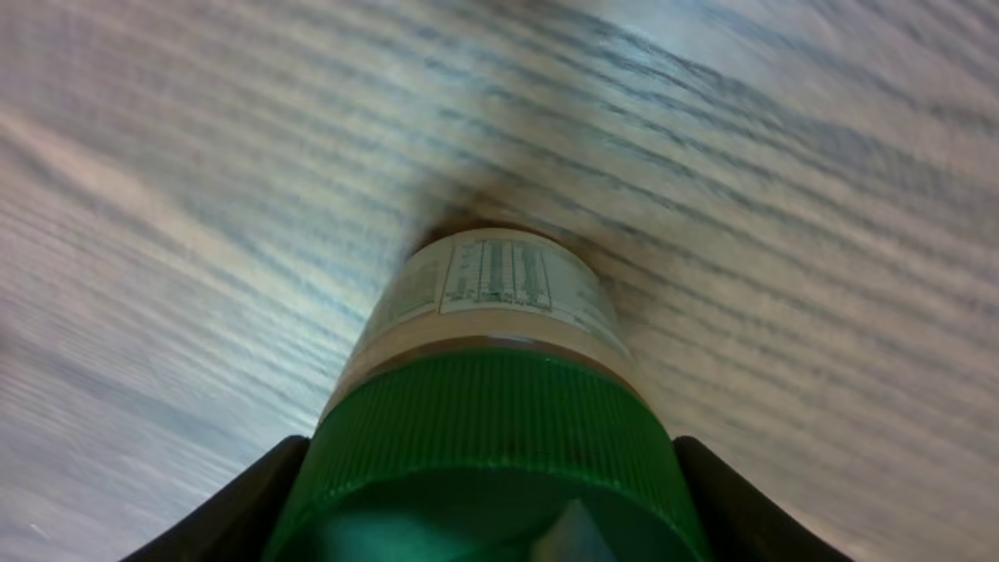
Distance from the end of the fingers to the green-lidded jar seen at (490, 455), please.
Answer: About 40 millimetres from the green-lidded jar seen at (490, 455).
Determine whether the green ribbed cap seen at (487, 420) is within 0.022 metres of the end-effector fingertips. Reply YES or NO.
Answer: NO
